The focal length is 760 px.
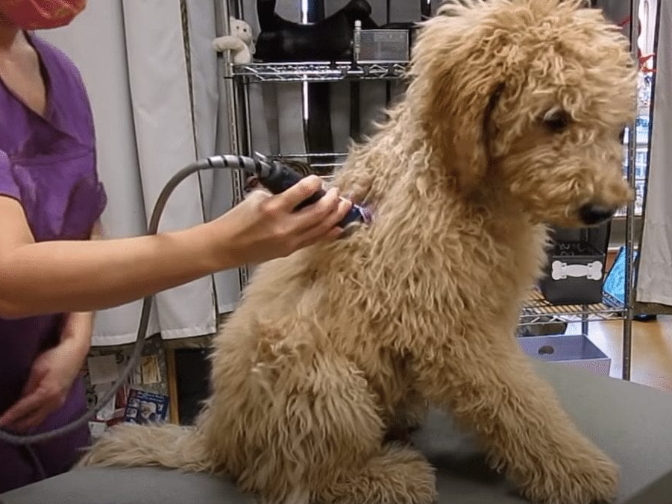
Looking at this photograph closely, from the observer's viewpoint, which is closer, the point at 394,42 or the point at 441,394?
the point at 441,394

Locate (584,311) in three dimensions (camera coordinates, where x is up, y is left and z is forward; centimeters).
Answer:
(-16, -69, 211)

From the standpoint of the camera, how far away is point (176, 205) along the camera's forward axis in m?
1.76

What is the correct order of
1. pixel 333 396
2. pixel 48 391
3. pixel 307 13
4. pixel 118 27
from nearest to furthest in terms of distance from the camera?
pixel 333 396 → pixel 48 391 → pixel 118 27 → pixel 307 13

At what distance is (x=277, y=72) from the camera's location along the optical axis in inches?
71.8

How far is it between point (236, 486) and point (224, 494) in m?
0.02

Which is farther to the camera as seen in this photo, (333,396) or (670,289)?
(670,289)

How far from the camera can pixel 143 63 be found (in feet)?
5.55

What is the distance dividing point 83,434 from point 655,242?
161 cm

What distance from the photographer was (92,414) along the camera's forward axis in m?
1.01

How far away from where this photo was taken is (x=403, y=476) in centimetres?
80

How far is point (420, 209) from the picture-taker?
81cm

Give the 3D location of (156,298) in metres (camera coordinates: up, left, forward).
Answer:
(-0.11, 0.43, 1.83)

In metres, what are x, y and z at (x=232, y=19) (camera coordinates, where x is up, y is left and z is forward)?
(0.57, 0.26, 1.89)

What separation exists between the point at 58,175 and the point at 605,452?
0.73 m

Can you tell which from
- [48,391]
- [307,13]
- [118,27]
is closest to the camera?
[48,391]

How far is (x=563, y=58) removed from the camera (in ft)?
2.46

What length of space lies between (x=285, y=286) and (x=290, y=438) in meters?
0.17

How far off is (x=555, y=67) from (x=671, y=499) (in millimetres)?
502

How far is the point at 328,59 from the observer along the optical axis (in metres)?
1.87

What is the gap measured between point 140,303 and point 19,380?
2.73ft

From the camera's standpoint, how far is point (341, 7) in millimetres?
2004

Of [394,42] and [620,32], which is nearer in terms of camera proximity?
[620,32]
